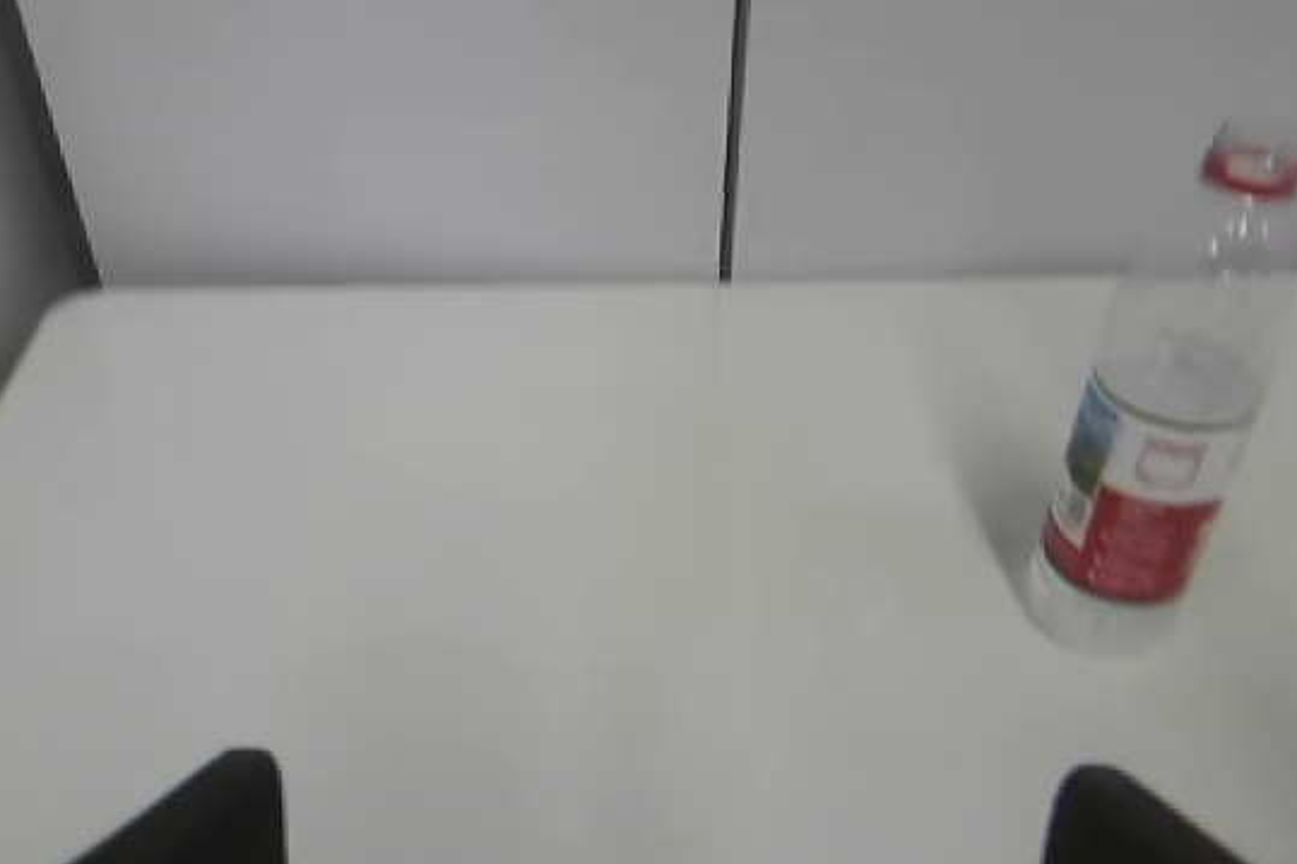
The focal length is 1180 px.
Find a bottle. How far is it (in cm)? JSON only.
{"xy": [1187, 359], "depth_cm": 42.8}
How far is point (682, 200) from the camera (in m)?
0.716
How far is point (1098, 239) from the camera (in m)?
0.756
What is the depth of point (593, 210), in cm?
72.0
